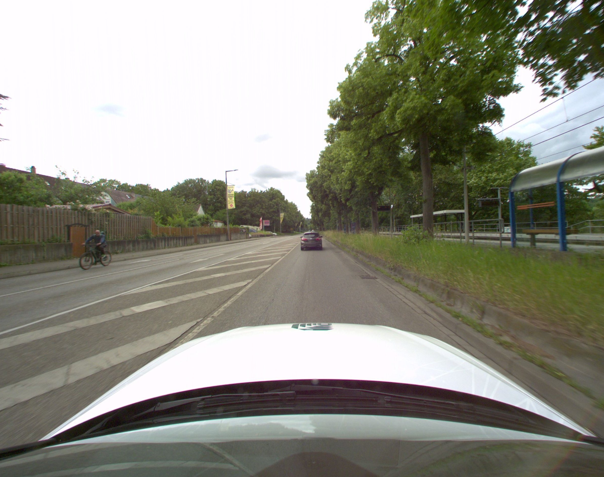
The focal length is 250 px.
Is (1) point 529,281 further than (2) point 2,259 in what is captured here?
No

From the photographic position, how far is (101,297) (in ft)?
19.8

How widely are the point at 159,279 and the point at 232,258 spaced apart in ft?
19.8

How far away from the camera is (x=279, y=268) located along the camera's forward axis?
1034 centimetres

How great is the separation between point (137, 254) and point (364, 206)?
16581 millimetres

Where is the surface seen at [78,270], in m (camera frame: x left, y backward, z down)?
(9.61, -10.94, 1.36)

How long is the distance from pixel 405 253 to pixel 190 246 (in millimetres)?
24011

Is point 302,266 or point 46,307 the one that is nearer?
point 46,307

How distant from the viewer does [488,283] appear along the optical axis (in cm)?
394

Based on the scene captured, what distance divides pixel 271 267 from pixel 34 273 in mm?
9131

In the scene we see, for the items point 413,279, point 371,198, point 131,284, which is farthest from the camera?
point 371,198

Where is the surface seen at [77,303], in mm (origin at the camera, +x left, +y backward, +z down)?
(4939, -5615, 1405)

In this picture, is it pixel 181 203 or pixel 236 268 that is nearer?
pixel 236 268

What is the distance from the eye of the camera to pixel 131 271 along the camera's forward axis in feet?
34.0

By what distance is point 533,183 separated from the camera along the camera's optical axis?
6.73 m

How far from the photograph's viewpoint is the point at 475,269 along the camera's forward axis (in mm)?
4336

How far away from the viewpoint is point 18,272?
9.55 m

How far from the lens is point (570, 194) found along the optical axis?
2618 cm

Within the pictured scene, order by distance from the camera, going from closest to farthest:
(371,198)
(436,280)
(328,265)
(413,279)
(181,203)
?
(436,280), (413,279), (328,265), (371,198), (181,203)

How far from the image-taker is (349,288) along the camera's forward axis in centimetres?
651

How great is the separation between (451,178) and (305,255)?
27.3 meters

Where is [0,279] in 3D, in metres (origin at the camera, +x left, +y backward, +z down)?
(10.47, -8.92, 1.38)

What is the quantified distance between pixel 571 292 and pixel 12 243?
18655 mm
